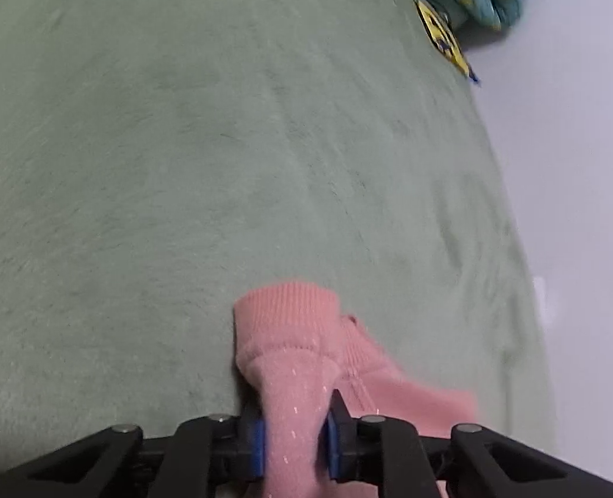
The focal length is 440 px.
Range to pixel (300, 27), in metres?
0.284 metres
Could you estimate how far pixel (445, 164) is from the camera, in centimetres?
45.6 centimetres
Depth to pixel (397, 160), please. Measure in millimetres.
338 millimetres
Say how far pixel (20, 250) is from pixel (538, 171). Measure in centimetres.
93.4 centimetres
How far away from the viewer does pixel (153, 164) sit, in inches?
5.6 inches
